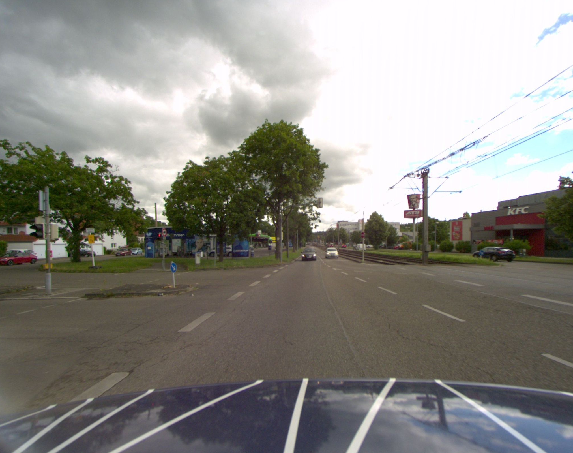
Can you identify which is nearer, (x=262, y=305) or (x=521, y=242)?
(x=262, y=305)

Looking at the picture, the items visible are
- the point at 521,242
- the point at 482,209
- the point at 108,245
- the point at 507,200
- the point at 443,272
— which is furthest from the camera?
the point at 108,245

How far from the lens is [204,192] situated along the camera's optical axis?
66.7 ft

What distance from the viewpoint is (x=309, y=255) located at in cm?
3029

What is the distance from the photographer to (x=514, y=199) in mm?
41861

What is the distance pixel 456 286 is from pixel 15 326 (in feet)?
44.3

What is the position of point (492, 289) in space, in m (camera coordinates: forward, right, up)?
(8.46, 7.36, -2.22)

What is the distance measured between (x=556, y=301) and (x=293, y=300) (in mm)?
7332

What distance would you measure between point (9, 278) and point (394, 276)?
23.1 meters

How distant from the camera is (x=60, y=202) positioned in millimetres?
20367

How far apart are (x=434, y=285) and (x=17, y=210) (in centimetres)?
2880

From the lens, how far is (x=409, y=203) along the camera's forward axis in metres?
65.8

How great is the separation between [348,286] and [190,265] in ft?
53.6

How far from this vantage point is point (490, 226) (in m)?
38.4

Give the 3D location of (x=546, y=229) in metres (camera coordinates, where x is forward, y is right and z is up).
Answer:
(34.95, 38.16, -0.37)

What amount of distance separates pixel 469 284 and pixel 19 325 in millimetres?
14144

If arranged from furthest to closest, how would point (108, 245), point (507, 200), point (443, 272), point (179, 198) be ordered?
1. point (108, 245)
2. point (507, 200)
3. point (179, 198)
4. point (443, 272)

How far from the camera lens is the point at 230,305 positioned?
773 centimetres

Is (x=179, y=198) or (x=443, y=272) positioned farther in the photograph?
(x=179, y=198)

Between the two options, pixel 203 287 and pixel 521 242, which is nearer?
pixel 203 287

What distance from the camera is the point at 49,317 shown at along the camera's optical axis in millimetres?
7490

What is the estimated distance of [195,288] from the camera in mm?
12021

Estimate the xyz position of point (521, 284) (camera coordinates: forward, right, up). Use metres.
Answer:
(9.18, 9.15, -2.27)
